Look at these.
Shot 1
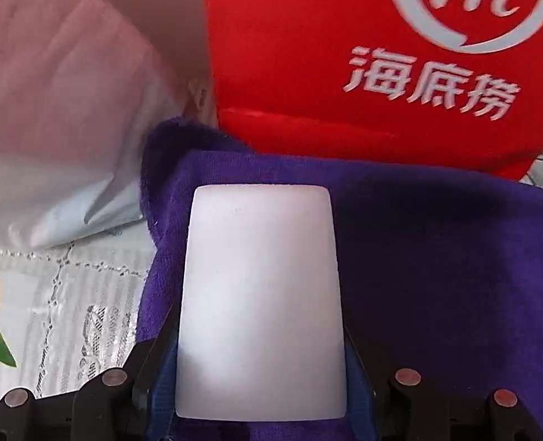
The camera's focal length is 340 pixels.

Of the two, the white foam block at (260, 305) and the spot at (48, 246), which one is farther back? the spot at (48, 246)
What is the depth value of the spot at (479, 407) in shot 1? 65 mm
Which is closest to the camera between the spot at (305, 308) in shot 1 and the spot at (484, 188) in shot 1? the spot at (305, 308) in shot 1
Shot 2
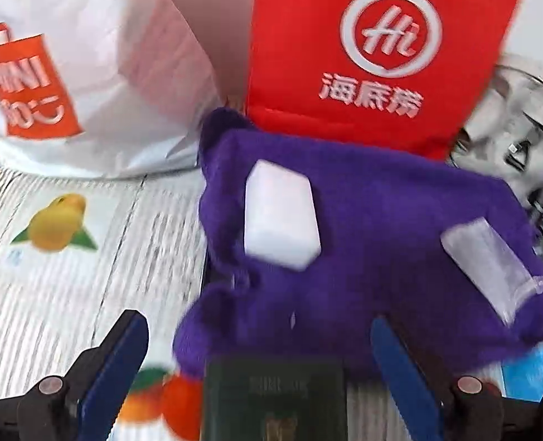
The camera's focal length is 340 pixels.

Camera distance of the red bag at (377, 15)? 229 mm
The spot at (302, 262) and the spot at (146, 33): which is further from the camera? the spot at (302, 262)
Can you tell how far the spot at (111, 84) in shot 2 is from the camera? 194 mm
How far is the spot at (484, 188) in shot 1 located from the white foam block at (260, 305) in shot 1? 179 mm
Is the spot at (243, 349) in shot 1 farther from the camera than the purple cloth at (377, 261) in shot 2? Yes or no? no
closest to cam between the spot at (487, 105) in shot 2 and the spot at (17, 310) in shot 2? the spot at (17, 310) in shot 2
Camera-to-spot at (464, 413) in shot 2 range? 62 mm
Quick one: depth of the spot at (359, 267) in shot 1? 190 mm
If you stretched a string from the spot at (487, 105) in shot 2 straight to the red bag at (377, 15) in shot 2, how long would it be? 192 mm
